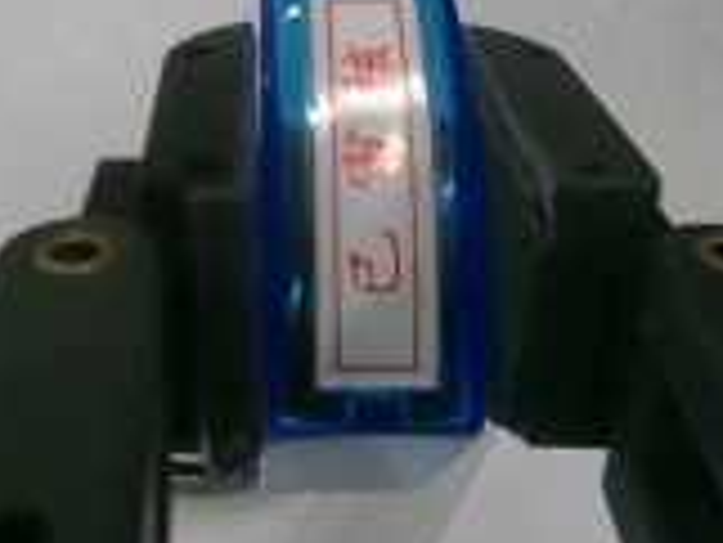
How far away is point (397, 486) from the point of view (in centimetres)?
11.9

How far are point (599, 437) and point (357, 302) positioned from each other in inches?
1.06

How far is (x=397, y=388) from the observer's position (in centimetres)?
9.9

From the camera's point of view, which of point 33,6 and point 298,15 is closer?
point 298,15

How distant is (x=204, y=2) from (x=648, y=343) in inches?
8.25

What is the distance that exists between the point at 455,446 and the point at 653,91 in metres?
0.194

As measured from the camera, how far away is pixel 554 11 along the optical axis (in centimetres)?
28.0

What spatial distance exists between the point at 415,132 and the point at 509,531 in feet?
0.439

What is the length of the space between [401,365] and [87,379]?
41 millimetres

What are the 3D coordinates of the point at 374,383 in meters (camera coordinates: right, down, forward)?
(0.001, 0.011, 0.099)

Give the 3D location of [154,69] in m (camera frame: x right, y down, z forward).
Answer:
(-0.055, -0.053, 0.252)

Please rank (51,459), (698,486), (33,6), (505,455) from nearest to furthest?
(51,459) → (698,486) → (505,455) → (33,6)

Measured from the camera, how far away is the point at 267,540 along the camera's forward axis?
0.666ft

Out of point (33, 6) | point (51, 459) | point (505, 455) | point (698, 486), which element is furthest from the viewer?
point (33, 6)

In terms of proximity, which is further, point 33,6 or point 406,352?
point 33,6

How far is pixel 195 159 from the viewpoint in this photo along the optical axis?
0.287 ft

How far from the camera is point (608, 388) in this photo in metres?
0.093

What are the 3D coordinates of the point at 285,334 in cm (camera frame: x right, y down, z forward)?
(-0.8, 0.6, 9.8)

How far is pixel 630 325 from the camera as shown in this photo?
0.088m

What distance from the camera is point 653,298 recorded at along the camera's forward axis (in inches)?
3.21

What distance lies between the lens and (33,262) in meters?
0.076

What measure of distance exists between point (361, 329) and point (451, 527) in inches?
4.83

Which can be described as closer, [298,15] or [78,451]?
[78,451]
